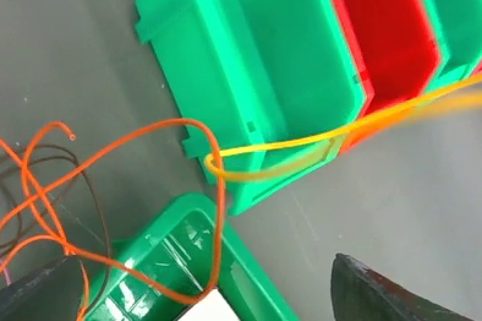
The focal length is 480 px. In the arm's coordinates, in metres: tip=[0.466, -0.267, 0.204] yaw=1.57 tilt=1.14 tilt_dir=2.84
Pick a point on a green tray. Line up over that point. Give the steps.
Green tray: pixel (157, 267)
Spot straight below the gripper: (51, 281)
Offset right in the image ≈ 0.073 m
Offset up in the image ≈ 0.010 m
Image right, in the arm's axes = (cos(yaw), sin(yaw)) = (cos(1.57), sin(1.57)) = (0.001, 1.000)
Image up, in the arm's axes = (-sin(yaw), cos(yaw)) = (-1.000, 0.001)
Move = offset right × image right + offset up × image up = 0.073 × (0.001, 1.000) + 0.010 × (-1.000, 0.001) = (-0.010, 0.073) m
New position = tip + move = (0.466, -0.267) + (-0.010, 0.073) = (0.456, -0.194) m
Length of the move = √((-0.010)² + 0.073²) = 0.074 m
Lined up before the move (within 0.02 m)? 0.074 ≥ 0.02, so no
